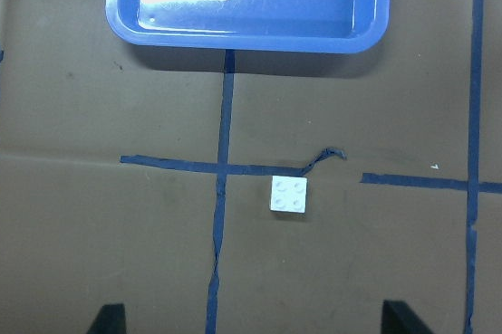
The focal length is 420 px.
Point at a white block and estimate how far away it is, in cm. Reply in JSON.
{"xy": [287, 188], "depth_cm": 38.9}
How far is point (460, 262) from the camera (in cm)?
39.6
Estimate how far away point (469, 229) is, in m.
0.398
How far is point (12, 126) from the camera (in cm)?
43.0
